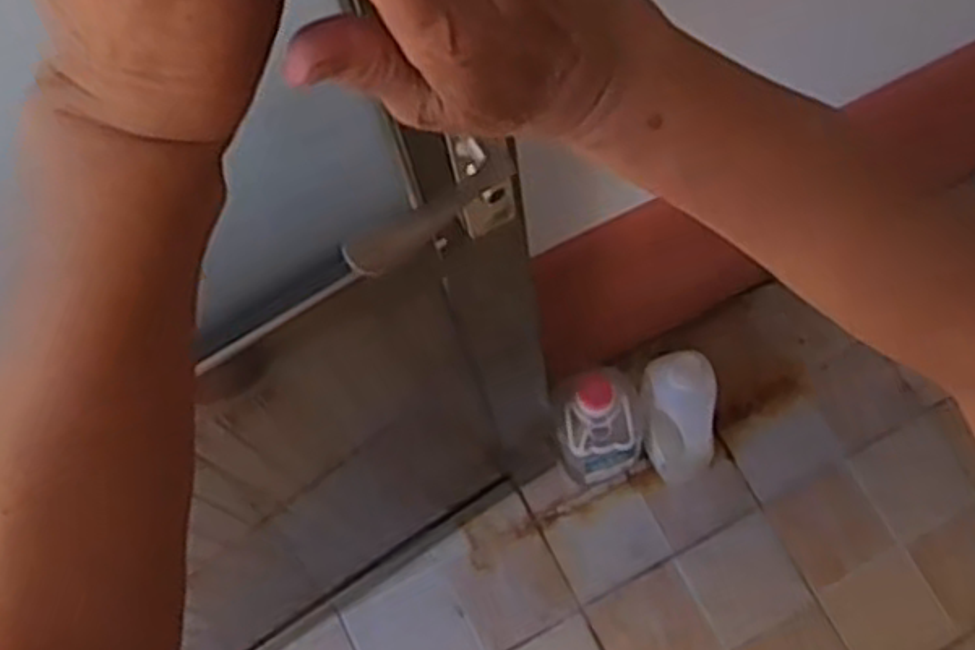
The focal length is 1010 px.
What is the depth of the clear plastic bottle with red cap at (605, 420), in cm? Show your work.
Edge pixels: (597, 368), (596, 485)
Physical size ≈ 16.2 cm
Apparent size = √((597 − 596)² + (485 − 368)²) = 117 px
Depth = focal length × physical size / apparent size = 1010 × 16.2 / 117 = 139.8 cm
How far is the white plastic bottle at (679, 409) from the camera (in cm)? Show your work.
Edge pixels: (675, 351), (683, 482)
Physical size ≈ 18.3 cm
Apparent size = √((683 − 675)² + (482 − 351)²) = 131 px
Depth = focal length × physical size / apparent size = 1010 × 18.3 / 131 = 141.1 cm
